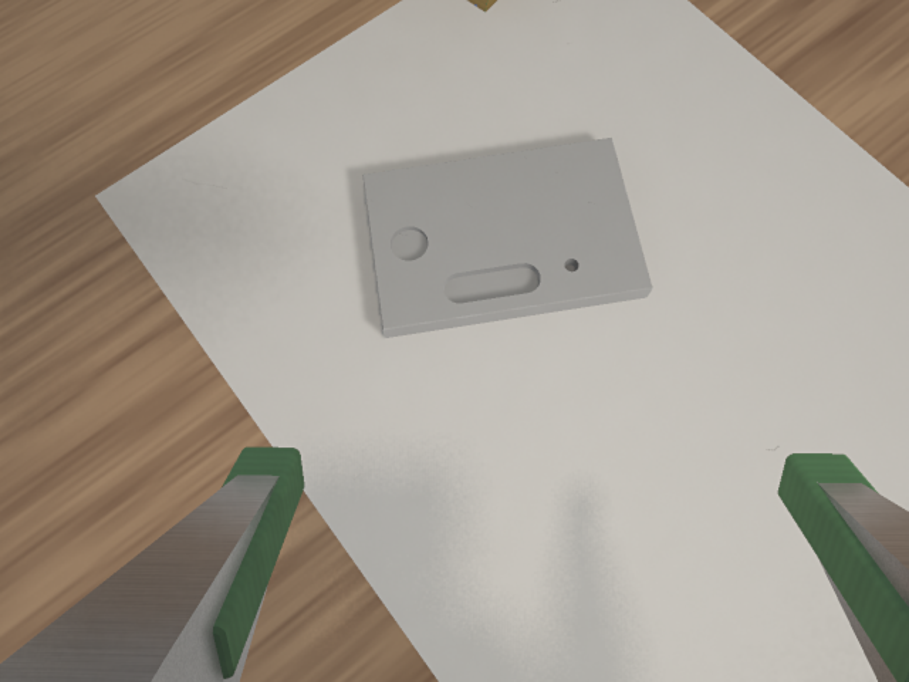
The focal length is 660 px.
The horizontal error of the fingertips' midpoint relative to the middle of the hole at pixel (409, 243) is 107 mm.
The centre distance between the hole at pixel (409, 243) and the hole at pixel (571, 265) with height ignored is 62 mm.
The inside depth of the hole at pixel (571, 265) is 6 mm.
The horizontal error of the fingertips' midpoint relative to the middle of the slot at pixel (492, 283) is 85 mm.
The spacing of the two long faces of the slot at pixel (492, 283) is 12 mm.
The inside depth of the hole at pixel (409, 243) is 3 mm.
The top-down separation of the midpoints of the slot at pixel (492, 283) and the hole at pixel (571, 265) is 31 mm.
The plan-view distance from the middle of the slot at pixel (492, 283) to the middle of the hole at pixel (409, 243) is 36 mm.
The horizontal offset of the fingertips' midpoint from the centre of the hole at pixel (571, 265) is 96 mm.
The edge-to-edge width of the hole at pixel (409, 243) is 15 mm.
